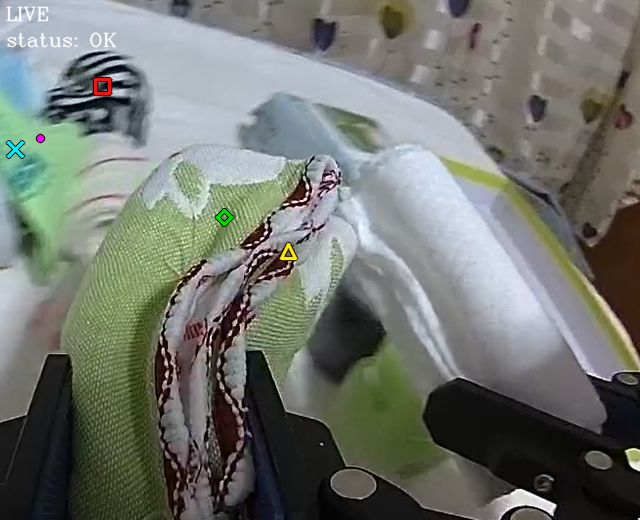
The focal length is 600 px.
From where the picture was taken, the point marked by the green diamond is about 14.0 cm away.
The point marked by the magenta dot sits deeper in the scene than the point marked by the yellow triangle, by 10.8 cm.
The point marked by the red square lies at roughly 31.6 cm from the camera.
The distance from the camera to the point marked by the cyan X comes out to 23.1 cm.
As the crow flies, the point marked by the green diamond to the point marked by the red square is 22.1 cm.
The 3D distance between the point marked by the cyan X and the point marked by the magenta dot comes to 1.5 cm.
